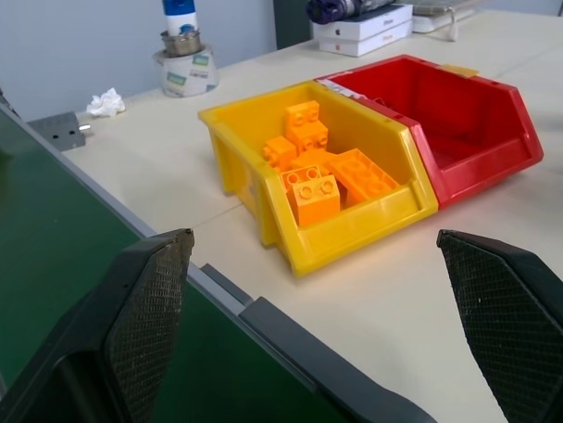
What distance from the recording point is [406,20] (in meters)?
0.713

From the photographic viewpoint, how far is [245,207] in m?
0.331

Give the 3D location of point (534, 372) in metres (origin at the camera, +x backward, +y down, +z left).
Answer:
(-0.065, 0.029, -0.045)

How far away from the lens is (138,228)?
20.2cm

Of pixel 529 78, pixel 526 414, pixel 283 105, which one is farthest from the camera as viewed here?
pixel 529 78

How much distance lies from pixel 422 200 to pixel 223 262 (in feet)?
0.496

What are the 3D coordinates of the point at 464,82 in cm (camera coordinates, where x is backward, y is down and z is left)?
(-34.0, -12.1, -17.1)

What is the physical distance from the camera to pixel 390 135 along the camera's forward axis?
0.276 meters

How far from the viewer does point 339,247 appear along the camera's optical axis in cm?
24.1

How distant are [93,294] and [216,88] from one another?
0.582 meters

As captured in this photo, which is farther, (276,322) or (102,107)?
(102,107)

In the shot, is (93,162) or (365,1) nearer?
(93,162)

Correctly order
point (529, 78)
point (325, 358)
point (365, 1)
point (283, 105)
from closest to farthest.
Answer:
point (325, 358)
point (283, 105)
point (529, 78)
point (365, 1)

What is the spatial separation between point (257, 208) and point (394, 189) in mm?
97

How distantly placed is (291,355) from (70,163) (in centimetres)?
23.5

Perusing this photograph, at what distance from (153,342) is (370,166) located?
251 millimetres

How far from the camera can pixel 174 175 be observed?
39.3 cm

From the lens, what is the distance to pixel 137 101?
0.588 metres

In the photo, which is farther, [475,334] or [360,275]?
[360,275]

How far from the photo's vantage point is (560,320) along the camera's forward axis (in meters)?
0.060

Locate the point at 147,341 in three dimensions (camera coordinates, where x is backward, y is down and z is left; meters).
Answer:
(-0.071, 0.025, 0.026)

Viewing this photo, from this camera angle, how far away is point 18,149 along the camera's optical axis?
30.6cm

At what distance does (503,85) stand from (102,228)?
335 millimetres
